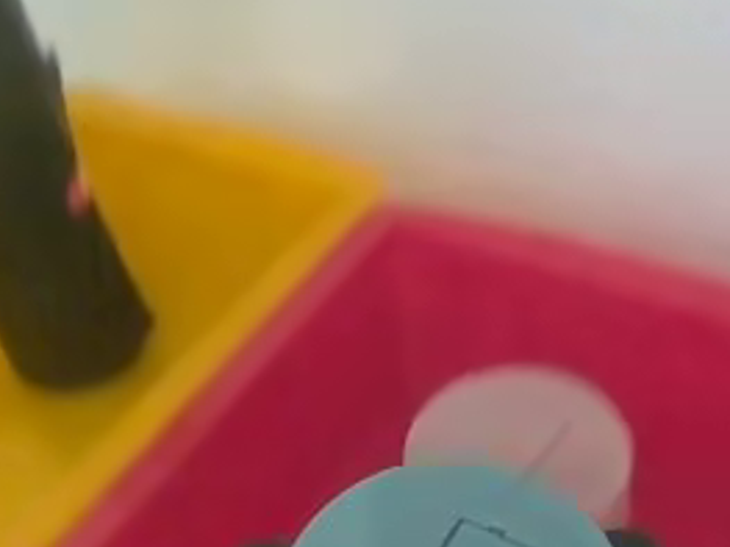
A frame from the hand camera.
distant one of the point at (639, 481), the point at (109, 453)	the point at (639, 481)
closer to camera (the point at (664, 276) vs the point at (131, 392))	the point at (664, 276)
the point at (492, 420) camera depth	23.9 cm
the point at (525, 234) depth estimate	31.0 cm
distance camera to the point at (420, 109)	37.5 cm
